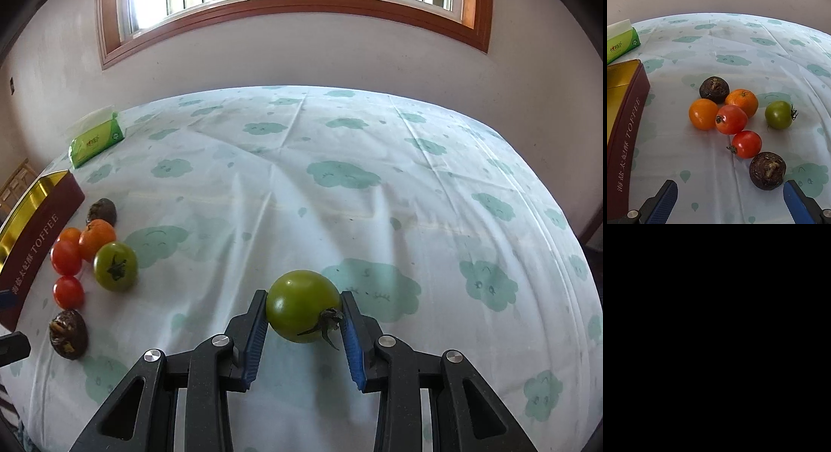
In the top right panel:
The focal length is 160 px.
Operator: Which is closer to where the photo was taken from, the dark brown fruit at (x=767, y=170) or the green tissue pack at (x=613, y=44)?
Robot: Pretty sure it's the dark brown fruit.
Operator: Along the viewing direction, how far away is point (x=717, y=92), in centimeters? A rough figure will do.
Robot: Depth: 20 cm.
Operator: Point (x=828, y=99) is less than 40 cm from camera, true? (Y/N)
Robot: Y
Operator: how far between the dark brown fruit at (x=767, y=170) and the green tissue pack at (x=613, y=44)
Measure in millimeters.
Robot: Roughly 404 mm in a straight line.
